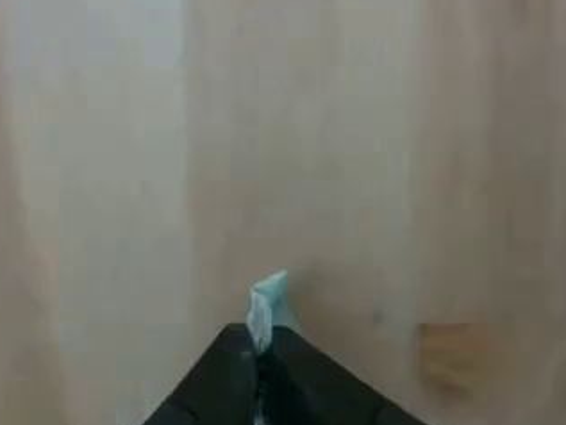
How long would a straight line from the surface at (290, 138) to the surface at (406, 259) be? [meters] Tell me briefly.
The estimated distance from the surface at (406, 259) to the surface at (290, 138) is 0.033 m.
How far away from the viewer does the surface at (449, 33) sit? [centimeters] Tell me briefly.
The distance from the camera to the surface at (449, 33) is 11.8 cm.
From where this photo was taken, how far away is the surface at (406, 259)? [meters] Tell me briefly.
Along the camera's viewing axis, the surface at (406, 259) is 0.117 m out.
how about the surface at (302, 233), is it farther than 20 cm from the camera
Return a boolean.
False
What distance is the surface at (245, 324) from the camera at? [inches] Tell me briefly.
In camera coordinates, the surface at (245, 324) has a depth of 4.5 in.
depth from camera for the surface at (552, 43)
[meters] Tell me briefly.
Seen from the camera, the surface at (552, 43) lies at a depth of 0.120 m.
